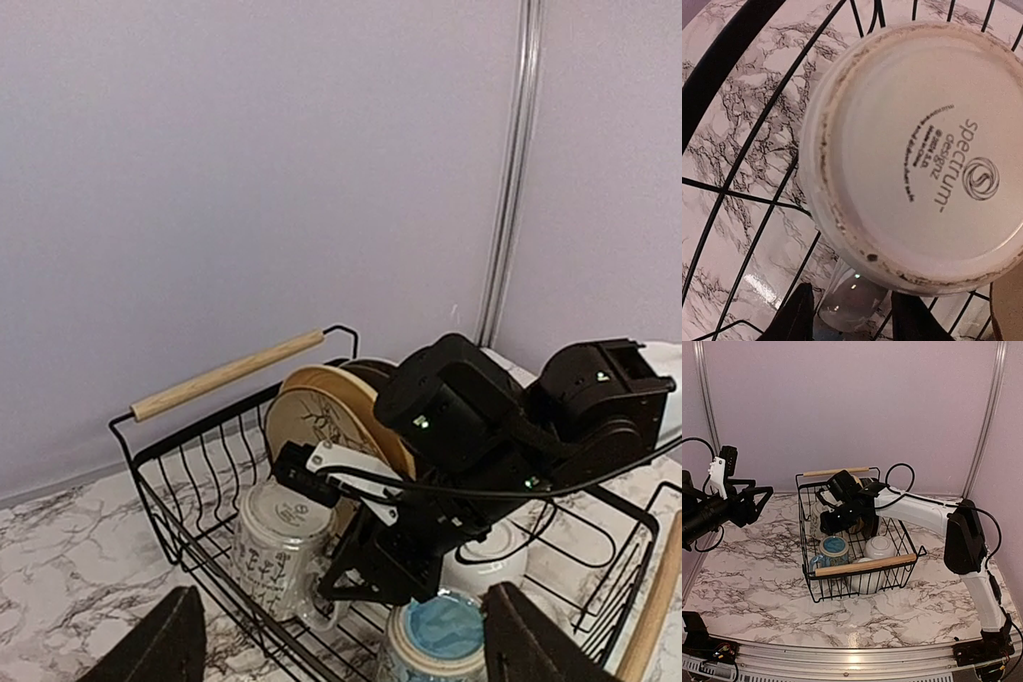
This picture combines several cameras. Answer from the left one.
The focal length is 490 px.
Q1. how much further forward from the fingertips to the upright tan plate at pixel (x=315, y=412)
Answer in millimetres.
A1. 370 millimetres.

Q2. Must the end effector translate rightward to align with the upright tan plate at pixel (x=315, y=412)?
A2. No.

